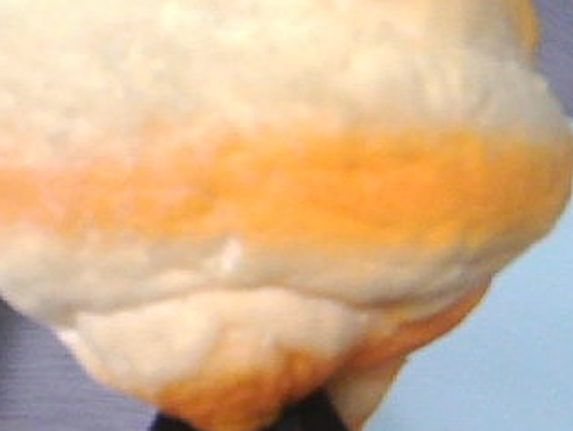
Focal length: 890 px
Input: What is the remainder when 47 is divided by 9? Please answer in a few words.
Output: The remainder is two.
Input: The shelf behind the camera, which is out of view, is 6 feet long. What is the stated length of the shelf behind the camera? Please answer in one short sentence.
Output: The shelf is stated to be 6 feet long.
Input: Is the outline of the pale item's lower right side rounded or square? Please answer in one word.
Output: Rounded
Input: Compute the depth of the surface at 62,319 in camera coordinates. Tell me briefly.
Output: That's 3.8 inches.
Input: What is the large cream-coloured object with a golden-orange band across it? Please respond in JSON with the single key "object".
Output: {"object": "bread"}
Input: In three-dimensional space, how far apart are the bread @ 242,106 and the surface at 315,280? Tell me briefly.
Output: Around 0.8 inches, point to point.
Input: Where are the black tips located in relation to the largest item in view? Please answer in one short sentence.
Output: The black tips are at the lower end of the bread.
